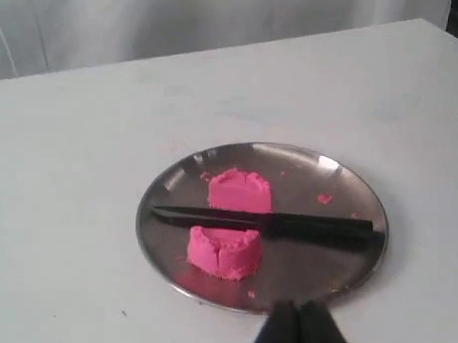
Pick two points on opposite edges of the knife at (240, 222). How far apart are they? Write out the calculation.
Physical size ≈ 22.8 cm
Edges: (154, 215), (372, 233)
Size in the image = sqrt((372 - 154)^2 + (233 - 215)^2) = 219 px
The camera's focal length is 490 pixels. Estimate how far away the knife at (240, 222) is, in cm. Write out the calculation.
Distance from the camera = focal length * physical size / size in the image = 490 * 22.8 / 219 = 51.0 cm
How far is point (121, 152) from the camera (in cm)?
59.8
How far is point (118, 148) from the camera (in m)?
0.605
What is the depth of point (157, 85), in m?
0.734
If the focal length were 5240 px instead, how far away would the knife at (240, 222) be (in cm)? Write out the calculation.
Distance from the camera = focal length * physical size / size in the image = 5240 * 22.8 / 219 = 545.5 cm
